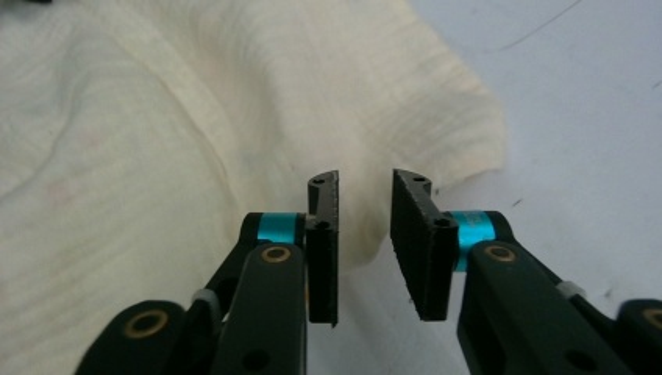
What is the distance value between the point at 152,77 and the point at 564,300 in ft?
0.606

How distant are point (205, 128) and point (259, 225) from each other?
92mm

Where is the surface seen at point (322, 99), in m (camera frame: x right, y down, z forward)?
(-0.003, -0.038, 0.146)

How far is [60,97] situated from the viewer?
0.572 ft

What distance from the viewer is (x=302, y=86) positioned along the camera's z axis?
14.6 cm

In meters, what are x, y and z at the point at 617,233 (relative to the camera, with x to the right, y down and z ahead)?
(0.106, 0.017, 0.125)

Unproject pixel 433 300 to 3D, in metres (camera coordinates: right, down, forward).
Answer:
(0.023, 0.025, 0.075)

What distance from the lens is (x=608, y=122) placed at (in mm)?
143

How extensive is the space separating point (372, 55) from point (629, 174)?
11.9cm

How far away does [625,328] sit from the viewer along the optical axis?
52mm

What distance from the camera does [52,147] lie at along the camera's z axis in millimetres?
161

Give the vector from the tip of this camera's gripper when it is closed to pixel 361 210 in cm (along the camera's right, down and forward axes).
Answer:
(0.2, 0.2, 1.1)

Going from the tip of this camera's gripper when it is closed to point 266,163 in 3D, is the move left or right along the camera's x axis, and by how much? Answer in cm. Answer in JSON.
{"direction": "left", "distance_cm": 3.4}

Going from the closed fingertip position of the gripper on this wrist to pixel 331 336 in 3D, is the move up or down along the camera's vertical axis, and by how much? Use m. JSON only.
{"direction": "down", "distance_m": 0.046}

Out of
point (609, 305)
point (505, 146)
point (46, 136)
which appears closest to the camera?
point (609, 305)

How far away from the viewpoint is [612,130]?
142 mm

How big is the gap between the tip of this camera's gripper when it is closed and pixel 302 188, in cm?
2.2

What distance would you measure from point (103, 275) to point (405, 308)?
10.8cm

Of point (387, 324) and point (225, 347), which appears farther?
point (387, 324)

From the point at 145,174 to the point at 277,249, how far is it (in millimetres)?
96

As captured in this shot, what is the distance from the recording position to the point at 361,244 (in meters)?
0.116

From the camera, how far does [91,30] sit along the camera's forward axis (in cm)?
19.2

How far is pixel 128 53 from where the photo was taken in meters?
0.176

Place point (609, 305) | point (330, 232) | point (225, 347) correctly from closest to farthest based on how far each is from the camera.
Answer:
point (225, 347) < point (330, 232) < point (609, 305)

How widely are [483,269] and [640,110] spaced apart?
14.2cm

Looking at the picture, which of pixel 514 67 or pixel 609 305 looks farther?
pixel 514 67
